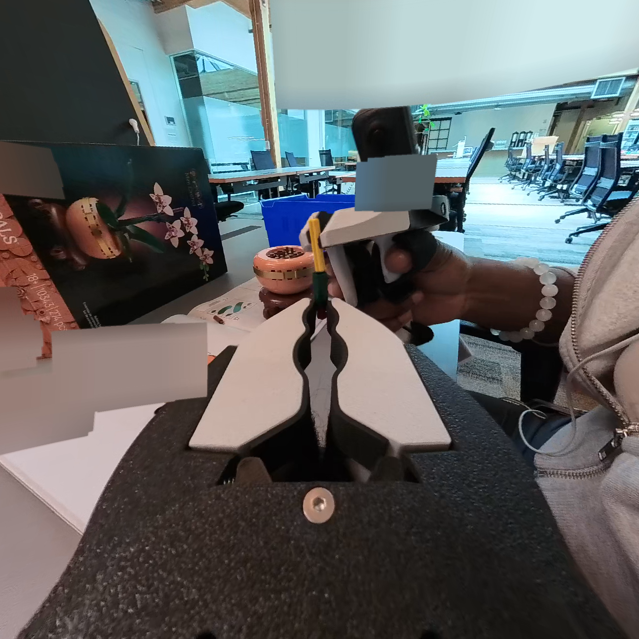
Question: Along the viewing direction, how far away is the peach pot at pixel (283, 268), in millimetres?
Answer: 299mm

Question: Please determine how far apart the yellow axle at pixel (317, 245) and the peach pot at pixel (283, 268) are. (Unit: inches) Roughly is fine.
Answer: 7in

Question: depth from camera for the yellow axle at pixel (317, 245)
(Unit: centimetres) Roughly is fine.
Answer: 12cm

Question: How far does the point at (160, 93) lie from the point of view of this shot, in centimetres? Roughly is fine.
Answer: 444cm

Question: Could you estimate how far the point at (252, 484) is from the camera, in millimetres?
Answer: 53mm

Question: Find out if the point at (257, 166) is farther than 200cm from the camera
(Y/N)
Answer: Y

